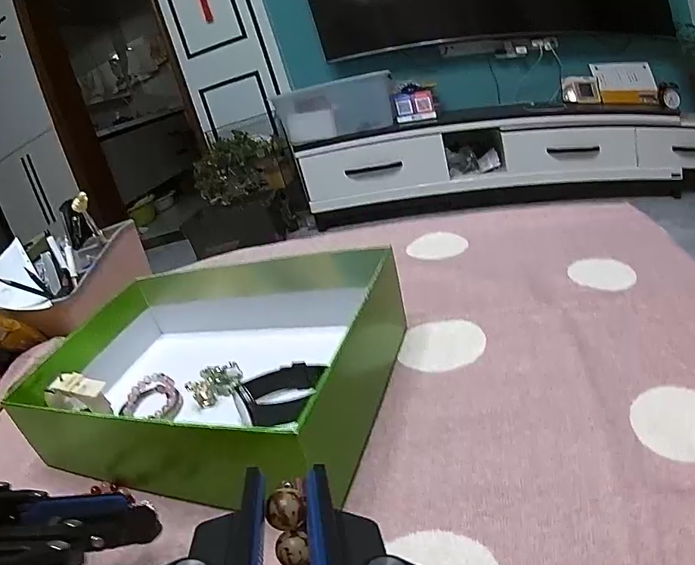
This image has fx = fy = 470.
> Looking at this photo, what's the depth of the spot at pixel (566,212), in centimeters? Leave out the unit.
53
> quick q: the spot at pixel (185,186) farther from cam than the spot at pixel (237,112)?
Yes.
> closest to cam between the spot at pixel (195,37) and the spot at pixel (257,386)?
spot at pixel (257,386)
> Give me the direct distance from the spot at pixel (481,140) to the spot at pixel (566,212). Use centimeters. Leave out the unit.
145
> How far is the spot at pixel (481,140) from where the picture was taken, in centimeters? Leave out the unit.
186
